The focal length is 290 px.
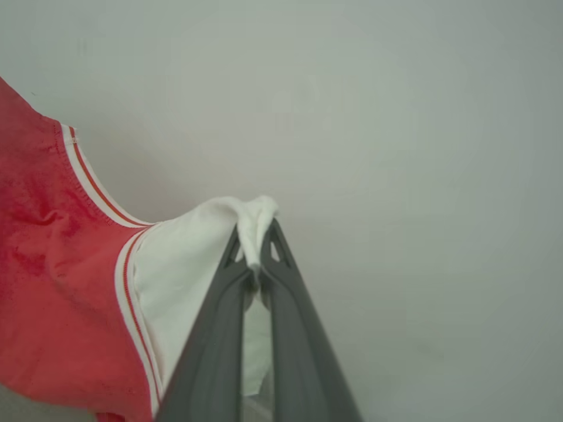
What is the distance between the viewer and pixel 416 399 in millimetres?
408

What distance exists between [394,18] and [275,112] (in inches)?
4.98

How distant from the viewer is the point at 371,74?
255 mm

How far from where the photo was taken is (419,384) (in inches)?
15.52

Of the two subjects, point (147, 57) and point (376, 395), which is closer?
point (147, 57)

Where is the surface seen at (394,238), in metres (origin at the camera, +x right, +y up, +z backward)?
(0.119, -0.029, -0.314)

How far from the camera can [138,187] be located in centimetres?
39.6

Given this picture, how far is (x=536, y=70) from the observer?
22.1 centimetres

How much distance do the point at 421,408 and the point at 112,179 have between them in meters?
0.554

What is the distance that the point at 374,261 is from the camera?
335 millimetres

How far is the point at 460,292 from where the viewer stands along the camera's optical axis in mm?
319

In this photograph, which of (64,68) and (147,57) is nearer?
(147,57)

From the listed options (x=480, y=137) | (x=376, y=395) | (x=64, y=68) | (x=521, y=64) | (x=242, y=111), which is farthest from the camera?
(x=376, y=395)

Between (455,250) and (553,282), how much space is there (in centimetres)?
9.1

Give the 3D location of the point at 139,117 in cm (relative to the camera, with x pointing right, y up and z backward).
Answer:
(-17.9, 11.9, -34.5)

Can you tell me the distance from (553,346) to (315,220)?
28.2cm

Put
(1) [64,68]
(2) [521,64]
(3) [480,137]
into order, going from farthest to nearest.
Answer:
1. (1) [64,68]
2. (3) [480,137]
3. (2) [521,64]

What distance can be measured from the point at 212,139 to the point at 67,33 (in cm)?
23.2

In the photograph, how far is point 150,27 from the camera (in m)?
0.292

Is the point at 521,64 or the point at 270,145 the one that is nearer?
the point at 521,64

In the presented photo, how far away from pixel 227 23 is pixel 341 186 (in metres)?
0.196

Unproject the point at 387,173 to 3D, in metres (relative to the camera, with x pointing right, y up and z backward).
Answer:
(0.102, 0.037, -0.287)

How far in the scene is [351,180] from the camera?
0.301 metres
